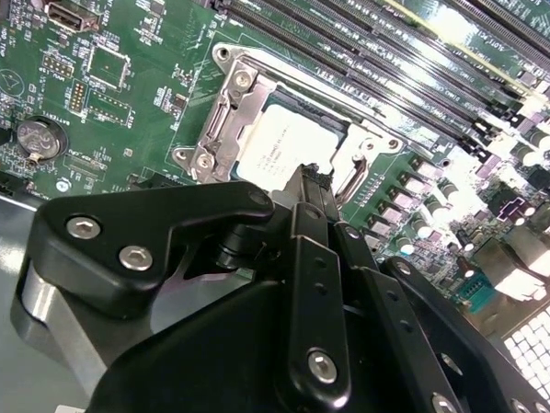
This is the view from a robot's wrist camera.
Query: please estimate depth for the surface at column 479, row 154
Tell me briefly.
Result: 0.173 m, roughly.
Query: Tell which is farther away: the surface at column 280, row 325 or the surface at column 458, row 21. Answer in a sentence.
Result: The surface at column 458, row 21, it's more distant.
Query: Estimate the true distance between the surface at column 404, row 97 and the surface at column 349, row 85. Tell me briefly.
Result: Best guess: 0.027 m.
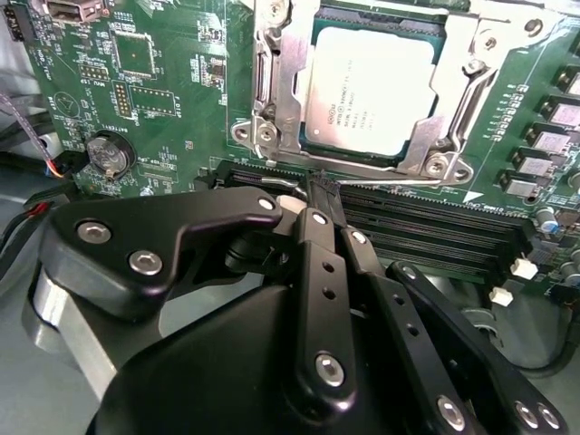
Query: please estimate depth for the surface at column 61, row 334
Tell me briefly.
Result: 0.073 m, roughly.
Query: Tell which is farther away: the surface at column 422, row 366 or the surface at column 385, row 164. Answer in a sentence.
Result: The surface at column 385, row 164, it's more distant.
Query: Estimate the true distance between the surface at column 79, row 407 and the surface at column 385, row 164. Tell me briefly.
Result: Best guess: 0.149 m.
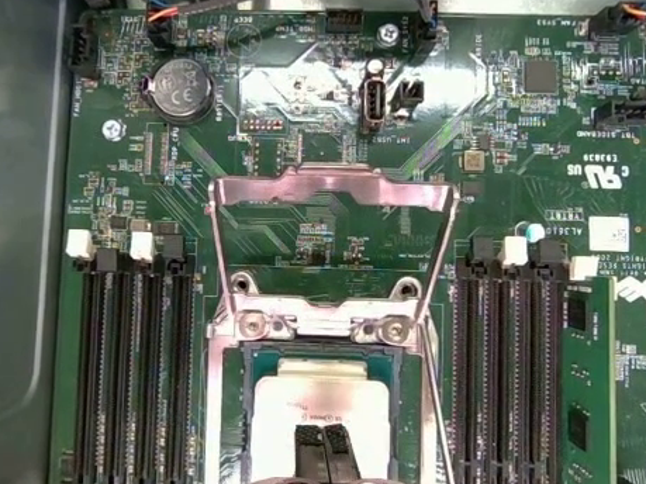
Query: please estimate depth for the surface at column 52, row 47
Tell me briefly.
Result: 0.176 m, roughly.
Query: Estimate the true distance between the surface at column 579, row 442 and the surface at column 138, row 139. Tell me briefly.
Result: Best guess: 0.168 m.
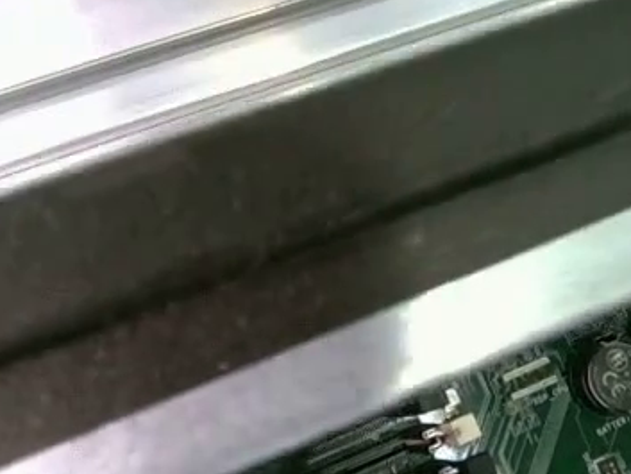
Query: please estimate depth for the surface at column 422, row 8
Tell me briefly.
Result: 0.241 m, roughly.
Query: Estimate the true distance between the surface at column 68, row 76 and the surface at column 333, row 163. Tell me briefly.
Result: Best guess: 0.191 m.
